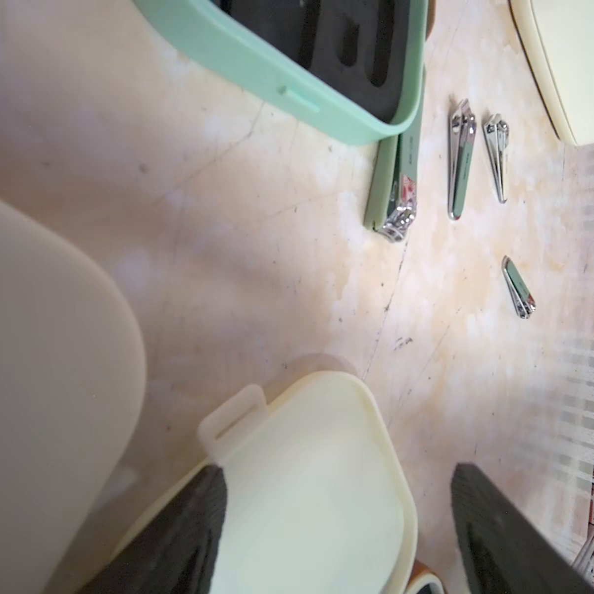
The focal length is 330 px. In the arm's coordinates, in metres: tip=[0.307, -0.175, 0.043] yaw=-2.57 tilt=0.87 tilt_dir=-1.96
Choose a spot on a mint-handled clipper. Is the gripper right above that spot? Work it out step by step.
Mint-handled clipper: pixel (394, 179)
Where the gripper would land: (276, 447)
Error right in the picture ≈ 0.050 m
Error up in the picture ≈ 0.094 m
Picture right, in the arm's axes = (cos(yaw), sin(yaw)) = (cos(-2.57), sin(-2.57)) = (-0.841, -0.541)
Picture up, in the arm's axes = (-sin(yaw), cos(yaw)) = (0.541, -0.841)
Move = error right × picture right + error up × picture up = 0.050 × (-0.841, -0.541) + 0.094 × (0.541, -0.841) = (0.009, -0.106) m
Goal = tip + move = (0.307, -0.175) + (0.009, -0.106) = (0.316, -0.281) m
Length of the move = √(0.009² + (-0.106)²) = 0.106 m
Lined up (within 0.02 m)? 0.106 ≥ 0.02, so no
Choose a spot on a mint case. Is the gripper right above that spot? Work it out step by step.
Mint case: pixel (269, 67)
Where the gripper would land: (276, 447)
Error right in the picture ≈ -0.015 m
Error up in the picture ≈ 0.107 m
Picture right, in the arm's axes = (cos(yaw), sin(yaw)) = (cos(-2.57), sin(-2.57)) = (-0.841, -0.541)
Picture up, in the arm's axes = (-sin(yaw), cos(yaw)) = (0.541, -0.841)
Move = error right × picture right + error up × picture up = -0.015 × (-0.841, -0.541) + 0.107 × (0.541, -0.841) = (0.071, -0.082) m
Goal = tip + move = (0.307, -0.175) + (0.071, -0.082) = (0.378, -0.257) m
Length of the move = √(0.071² + (-0.082)²) = 0.108 m
Lined up (within 0.02 m)? 0.108 ≥ 0.02, so no
